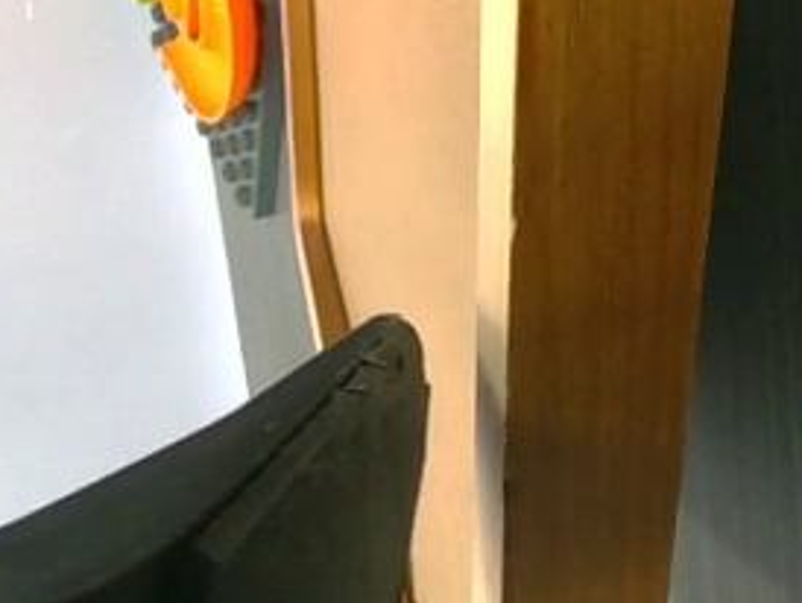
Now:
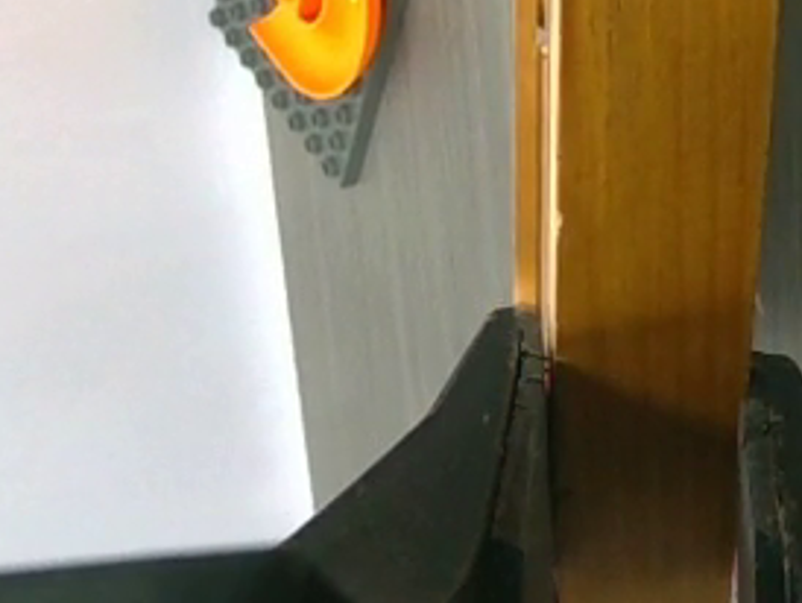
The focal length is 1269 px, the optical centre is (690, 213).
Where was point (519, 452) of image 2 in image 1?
on the gripper
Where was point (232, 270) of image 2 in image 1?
[188, 301]
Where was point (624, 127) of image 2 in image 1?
moved
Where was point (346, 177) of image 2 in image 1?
[259, 207]
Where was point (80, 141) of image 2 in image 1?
[16, 166]
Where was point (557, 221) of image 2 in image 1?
moved
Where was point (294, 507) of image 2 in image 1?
hidden
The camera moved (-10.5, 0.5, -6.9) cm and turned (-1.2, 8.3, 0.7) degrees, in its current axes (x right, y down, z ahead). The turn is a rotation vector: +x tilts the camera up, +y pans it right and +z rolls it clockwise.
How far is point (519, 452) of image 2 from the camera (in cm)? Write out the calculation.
Same point in image 1: it moves with the camera, so can't triangulate
Depth by eye ≈ 10.5 cm
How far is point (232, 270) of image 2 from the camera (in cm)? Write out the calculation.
Same point in image 1: (188, 301)
Lens distortion: small
Corrected for the turn = (188, 301) rotated by (1.2, -8.3, -0.7) degrees = (-37, 287)
Disparity in x = -37 − 232 = -269 px
Pixels from centre = -37 − 690 = -727 px
Depth = (focal length × move right − pixels from centre × move ahead) ÷ disparity = (1269 × (-10.5) − (-727) × (-6.9)) ÷ (-269) = (-13324.5 − 5016.3) ÷ (-269) = -18340.8 ÷ (-269) = 68.2 cm
